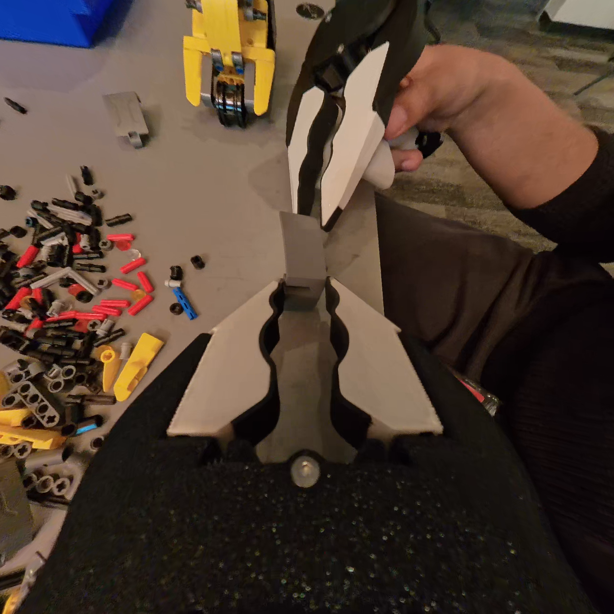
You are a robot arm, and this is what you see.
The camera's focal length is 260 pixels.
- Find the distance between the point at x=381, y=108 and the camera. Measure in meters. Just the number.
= 0.140
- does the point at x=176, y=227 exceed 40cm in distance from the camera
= Nope.
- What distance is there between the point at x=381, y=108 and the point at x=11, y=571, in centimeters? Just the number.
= 28.9
